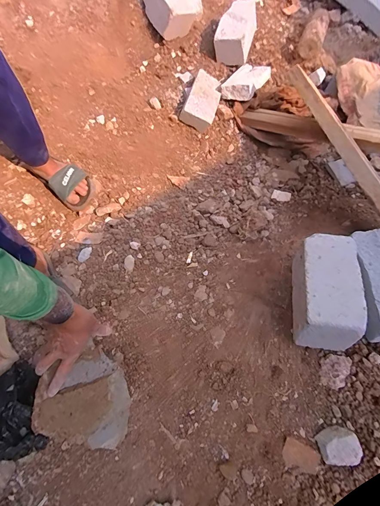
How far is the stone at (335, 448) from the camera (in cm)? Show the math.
Edge pixels: (317, 446), (361, 446)
Real span ≈ 7.6 cm
Span in the image = 361 - 317 = 44 px
Focal length ≈ 290 px
Distance = focal length * real span / span in the image = 290 * 7.6 / 44 = 50.1 cm
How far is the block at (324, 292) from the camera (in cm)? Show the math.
Edge pixels: (329, 234), (329, 350)
Real span ≈ 23.8 cm
Span in the image = 350 - 234 = 116 px
Distance = focal length * real span / span in the image = 290 * 23.8 / 116 = 59.5 cm
